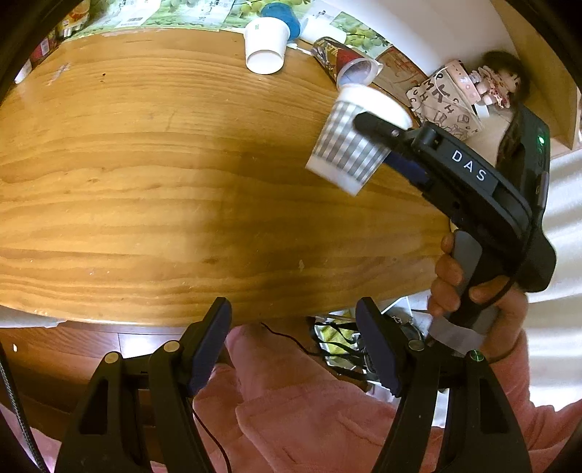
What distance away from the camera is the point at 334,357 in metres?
0.849

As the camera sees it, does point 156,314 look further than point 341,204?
No

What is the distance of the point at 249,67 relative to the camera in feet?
0.764

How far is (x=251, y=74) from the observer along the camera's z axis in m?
0.242

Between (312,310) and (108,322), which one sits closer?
(108,322)

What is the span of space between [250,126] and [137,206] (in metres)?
0.150

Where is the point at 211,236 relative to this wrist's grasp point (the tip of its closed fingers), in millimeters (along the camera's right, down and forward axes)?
(-70, -41, 58)

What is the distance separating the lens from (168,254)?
16.8 cm

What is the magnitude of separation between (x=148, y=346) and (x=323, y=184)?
34.20 inches

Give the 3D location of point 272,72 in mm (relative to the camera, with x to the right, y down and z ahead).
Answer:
(-27, -242, 247)

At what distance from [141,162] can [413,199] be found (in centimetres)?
40.3

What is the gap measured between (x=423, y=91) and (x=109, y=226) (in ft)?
2.309

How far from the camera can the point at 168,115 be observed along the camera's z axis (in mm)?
183

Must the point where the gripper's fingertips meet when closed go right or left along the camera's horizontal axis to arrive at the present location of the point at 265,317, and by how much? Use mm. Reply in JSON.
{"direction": "left", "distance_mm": 24}

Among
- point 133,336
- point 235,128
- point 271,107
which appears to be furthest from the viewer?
point 133,336

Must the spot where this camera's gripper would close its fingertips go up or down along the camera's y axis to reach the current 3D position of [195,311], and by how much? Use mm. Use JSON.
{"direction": "down", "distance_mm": 23}

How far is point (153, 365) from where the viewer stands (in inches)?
2.37

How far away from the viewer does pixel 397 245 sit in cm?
30.4

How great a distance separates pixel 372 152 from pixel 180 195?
0.166 m

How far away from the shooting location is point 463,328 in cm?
10.5

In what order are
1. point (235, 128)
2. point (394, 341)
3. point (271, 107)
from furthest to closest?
point (271, 107) → point (235, 128) → point (394, 341)

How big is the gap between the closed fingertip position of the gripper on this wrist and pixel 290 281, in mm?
85

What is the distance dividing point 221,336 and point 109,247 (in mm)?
135

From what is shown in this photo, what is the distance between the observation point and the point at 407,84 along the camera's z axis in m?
0.448

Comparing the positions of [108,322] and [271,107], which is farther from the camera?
[271,107]

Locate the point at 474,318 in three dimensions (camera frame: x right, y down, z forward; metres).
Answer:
(0.118, 0.048, 0.102)

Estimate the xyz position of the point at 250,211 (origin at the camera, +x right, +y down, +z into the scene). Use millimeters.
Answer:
(-40, -31, 209)
